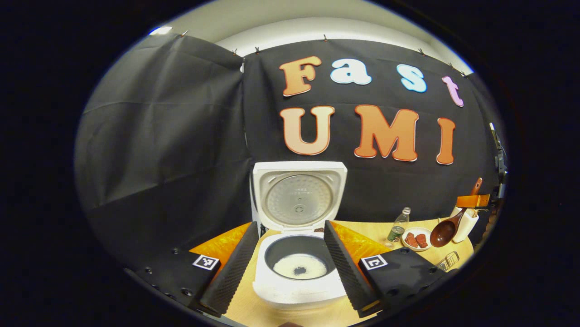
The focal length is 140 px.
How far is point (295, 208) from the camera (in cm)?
39.8
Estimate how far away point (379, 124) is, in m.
0.591
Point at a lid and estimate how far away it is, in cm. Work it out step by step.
Pixel: (299, 187)
Endpoints: (255, 196), (341, 196)
Size in the image = 341 - 255 = 86 px
True size ≈ 23.1 cm
Depth = focal length · true size / size in the image = 140 · 23.1 / 86 = 37.6 cm
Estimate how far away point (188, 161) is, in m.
0.570
